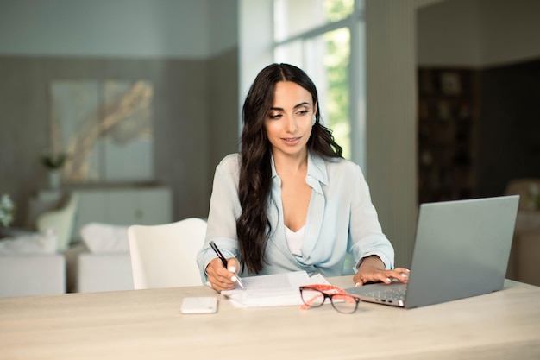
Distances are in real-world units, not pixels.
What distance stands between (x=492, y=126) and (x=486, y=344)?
6056 mm

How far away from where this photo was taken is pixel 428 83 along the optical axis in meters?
6.74

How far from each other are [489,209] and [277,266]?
2.62ft

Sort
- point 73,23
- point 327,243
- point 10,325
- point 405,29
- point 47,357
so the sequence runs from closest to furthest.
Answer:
point 47,357 → point 10,325 → point 327,243 → point 405,29 → point 73,23

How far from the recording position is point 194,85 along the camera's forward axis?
1047 centimetres

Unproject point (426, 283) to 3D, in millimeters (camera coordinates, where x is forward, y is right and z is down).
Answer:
(1613, 366, 242)

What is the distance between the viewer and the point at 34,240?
4105mm

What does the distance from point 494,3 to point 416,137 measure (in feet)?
8.45

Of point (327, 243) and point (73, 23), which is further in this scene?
point (73, 23)

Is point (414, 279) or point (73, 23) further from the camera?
point (73, 23)

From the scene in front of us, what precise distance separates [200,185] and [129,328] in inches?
356

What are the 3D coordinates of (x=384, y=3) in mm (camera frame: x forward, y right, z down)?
(5684, 940, -1447)

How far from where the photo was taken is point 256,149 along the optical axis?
230 cm

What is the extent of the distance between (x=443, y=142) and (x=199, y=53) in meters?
4.86

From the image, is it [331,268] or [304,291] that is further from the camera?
[331,268]

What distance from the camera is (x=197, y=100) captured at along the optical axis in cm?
1051

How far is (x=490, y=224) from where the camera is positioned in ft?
5.50

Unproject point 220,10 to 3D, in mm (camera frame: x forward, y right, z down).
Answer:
(9805, -704, -2399)

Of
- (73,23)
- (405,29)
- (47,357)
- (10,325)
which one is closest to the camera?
(47,357)

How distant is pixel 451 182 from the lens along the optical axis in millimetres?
6719

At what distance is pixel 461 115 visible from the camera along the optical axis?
7020mm

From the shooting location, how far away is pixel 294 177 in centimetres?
232

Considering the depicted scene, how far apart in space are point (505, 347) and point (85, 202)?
339 inches
